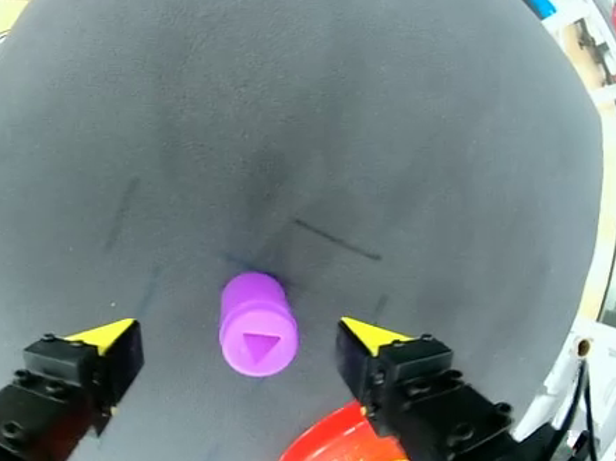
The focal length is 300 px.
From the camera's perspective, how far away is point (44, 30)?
0.360ft

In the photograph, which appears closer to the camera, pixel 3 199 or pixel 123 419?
pixel 3 199

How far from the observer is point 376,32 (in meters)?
0.16

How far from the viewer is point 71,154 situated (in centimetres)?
12.9

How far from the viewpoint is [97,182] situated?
0.441 ft

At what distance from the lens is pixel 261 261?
0.517ft

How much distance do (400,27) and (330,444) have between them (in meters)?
0.28

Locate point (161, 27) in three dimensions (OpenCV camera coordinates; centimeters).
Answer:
(-8.3, -12.5, 13.2)

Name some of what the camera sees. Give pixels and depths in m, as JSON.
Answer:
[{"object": "purple cylinder", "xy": [259, 326], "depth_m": 0.105}]

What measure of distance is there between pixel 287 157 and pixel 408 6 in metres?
0.15

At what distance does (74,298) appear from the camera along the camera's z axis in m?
0.14

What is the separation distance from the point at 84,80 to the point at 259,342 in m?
0.18

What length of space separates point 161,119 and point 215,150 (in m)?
0.04

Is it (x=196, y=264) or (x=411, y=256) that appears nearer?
(x=196, y=264)

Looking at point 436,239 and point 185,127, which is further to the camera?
point 436,239

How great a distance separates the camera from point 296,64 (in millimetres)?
152

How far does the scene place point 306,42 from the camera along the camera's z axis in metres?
0.15

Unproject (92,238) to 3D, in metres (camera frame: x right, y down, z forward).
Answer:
(-0.121, 0.005, 0.137)
